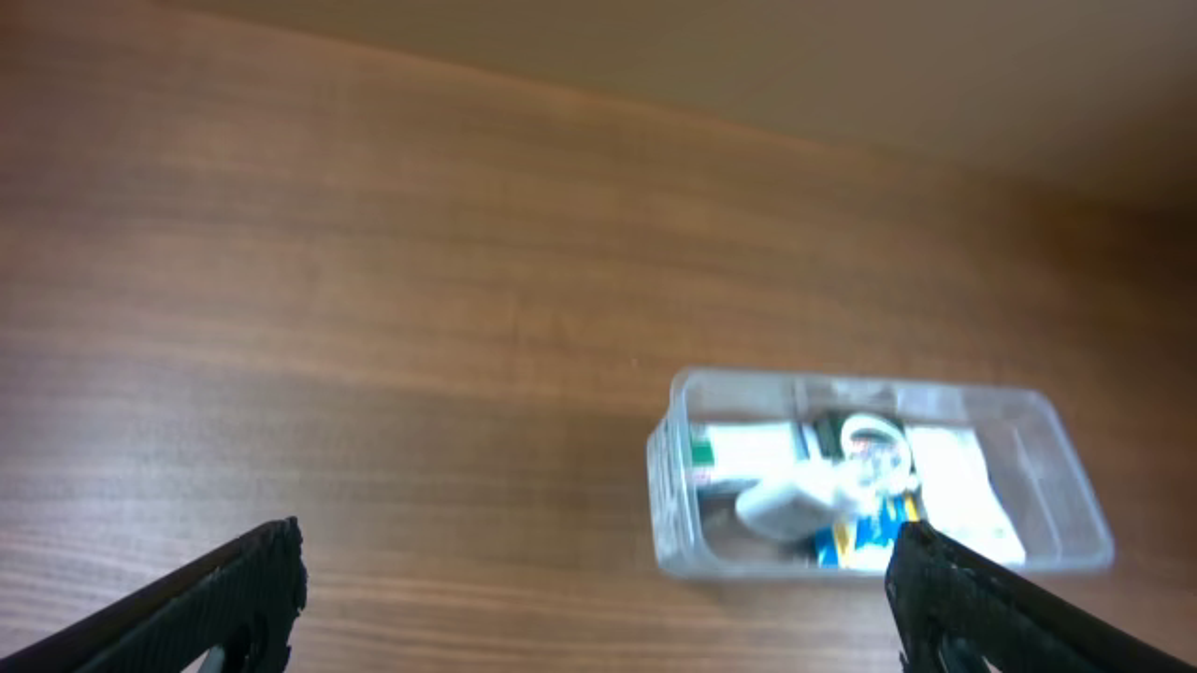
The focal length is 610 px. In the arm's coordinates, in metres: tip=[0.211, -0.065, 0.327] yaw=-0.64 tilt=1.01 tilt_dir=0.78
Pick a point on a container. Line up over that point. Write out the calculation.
Container: pixel (696, 544)
Going straight down, the gripper lands at: (472, 660)
Error right in the image ≈ 0.124 m
Error up in the image ≈ 0.063 m
Image right, in the arm's axes = (cos(yaw), sin(yaw)) = (cos(-0.64), sin(-0.64)) = (0.802, -0.597)
Image up, in the arm's axes = (-sin(yaw), cos(yaw)) = (0.597, 0.802)
Move = error right × image right + error up × image up = 0.124 × (0.802, -0.597) + 0.063 × (0.597, 0.802) = (0.137, -0.024) m
New position = tip + move = (0.211, -0.065) + (0.137, -0.024) = (0.348, -0.089) m
Distance to move = √(0.137² + (-0.024)²) = 0.139 m
Already lined up (within 0.02 m)? 0.139 ≥ 0.02, so no
